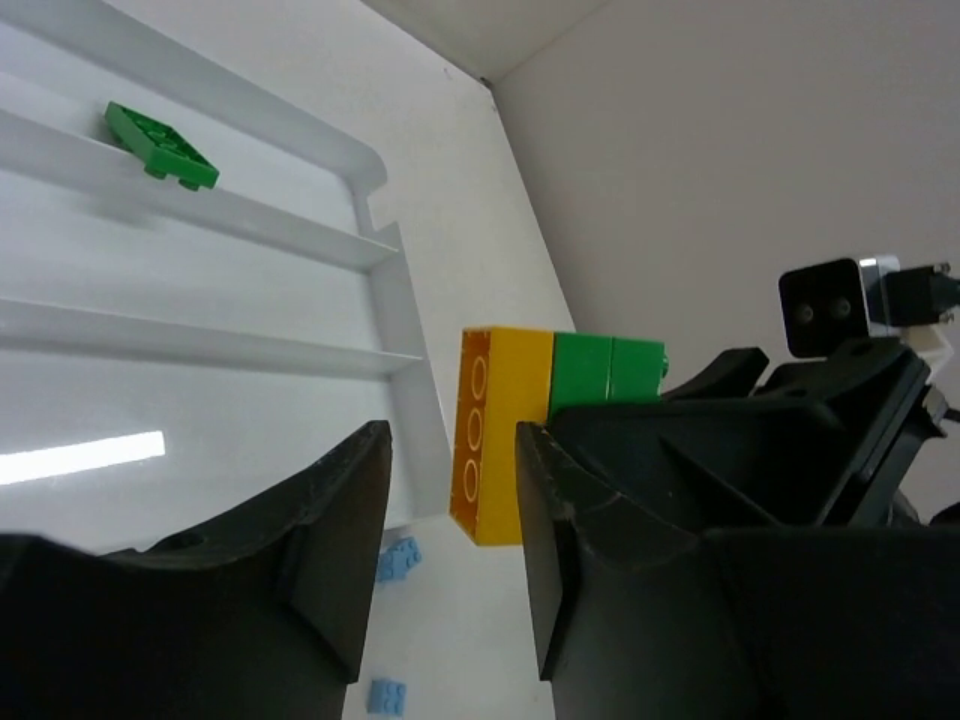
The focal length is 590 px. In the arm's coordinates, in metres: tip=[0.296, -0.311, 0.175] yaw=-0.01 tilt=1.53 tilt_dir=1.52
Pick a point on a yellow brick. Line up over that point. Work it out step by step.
Yellow brick: at (504, 360)
Going straight down, the gripper lands at: (142, 563)
Offset right in the image ≈ 0.012 m
Offset up in the image ≈ 0.026 m
Image right, in the arm's axes = (cos(yaw), sin(yaw)) = (cos(-0.01), sin(-0.01)) = (1.000, -0.010)
Image up, in the arm's axes = (-sin(yaw), cos(yaw)) = (0.010, 1.000)
Move = offset right × image right + offset up × image up = 0.012 × (1.000, -0.010) + 0.026 × (0.010, 1.000) = (0.012, 0.026) m
Target = tip + move = (0.296, -0.311) + (0.012, 0.026) = (0.308, -0.285) m
Distance to move = √(0.012² + 0.026²) = 0.029 m
Lined up before the move (within 0.02 m)? 0.029 ≥ 0.02, so no
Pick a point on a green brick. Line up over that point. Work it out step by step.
Green brick: at (581, 356)
Going straight down, the gripper lands at: (142, 563)
Offset right in the image ≈ 0.030 m
Offset up in the image ≈ 0.031 m
Image right, in the arm's axes = (cos(yaw), sin(yaw)) = (cos(-0.01), sin(-0.01)) = (1.000, -0.010)
Image up, in the arm's axes = (-sin(yaw), cos(yaw)) = (0.010, 1.000)
Move = offset right × image right + offset up × image up = 0.030 × (1.000, -0.010) + 0.031 × (0.010, 1.000) = (0.030, 0.031) m
Target = tip + move = (0.296, -0.311) + (0.030, 0.031) = (0.326, -0.280) m
Distance to move = √(0.030² + 0.031²) = 0.043 m
Lined up before the move (within 0.02 m)? 0.043 ≥ 0.02, so no
